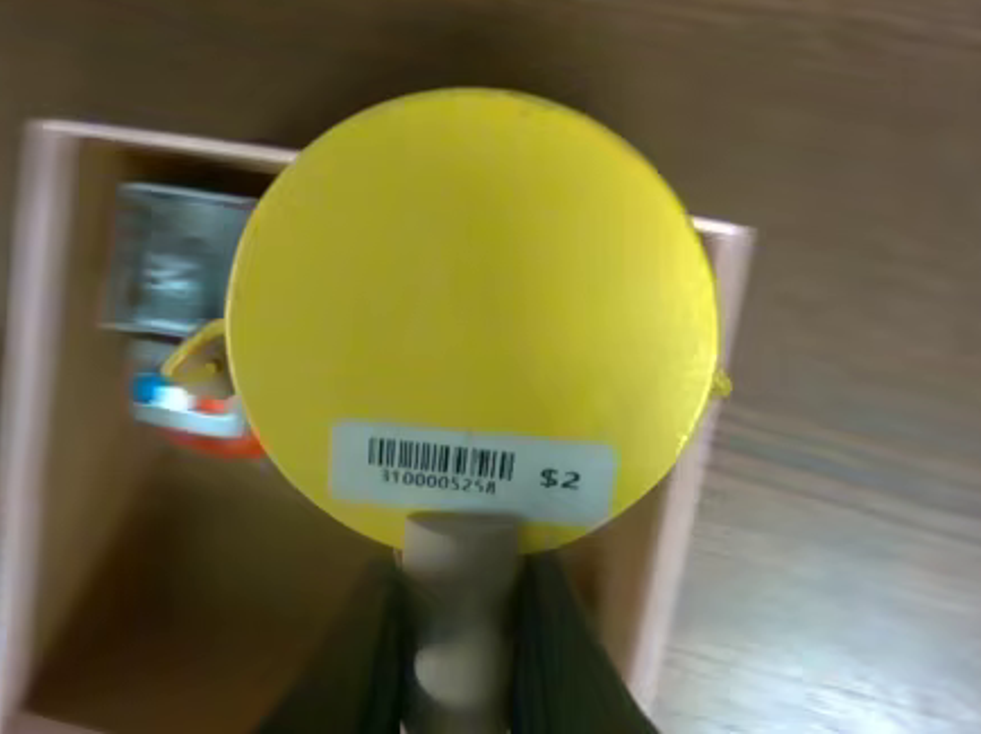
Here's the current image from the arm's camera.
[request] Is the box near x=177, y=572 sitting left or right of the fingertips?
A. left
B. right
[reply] A
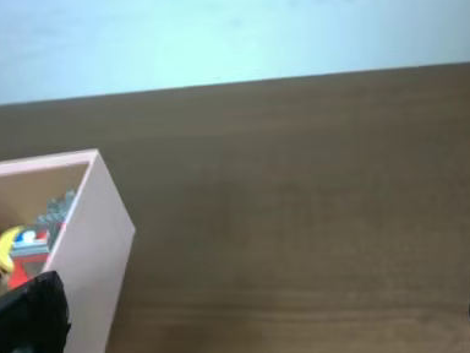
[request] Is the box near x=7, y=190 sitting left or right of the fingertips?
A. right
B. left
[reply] B
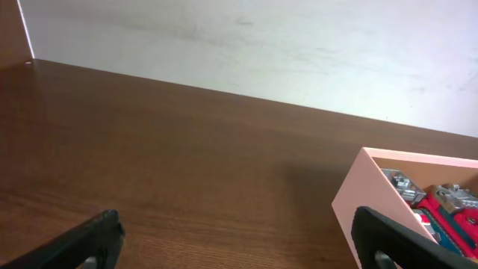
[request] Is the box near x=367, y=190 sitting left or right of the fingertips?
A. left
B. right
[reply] B
